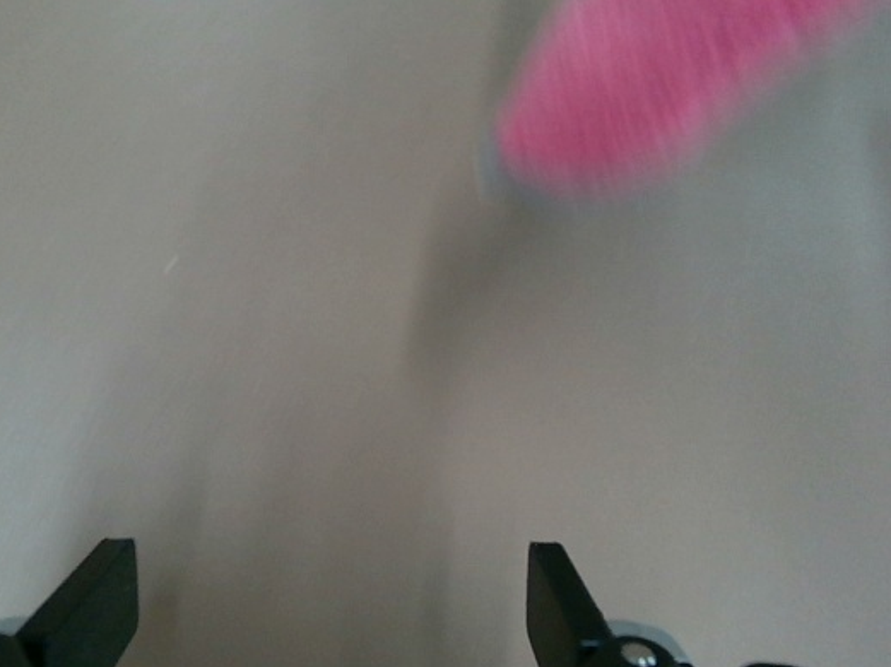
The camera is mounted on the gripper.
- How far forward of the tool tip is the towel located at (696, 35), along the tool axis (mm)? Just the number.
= 34
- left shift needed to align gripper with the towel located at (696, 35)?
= No
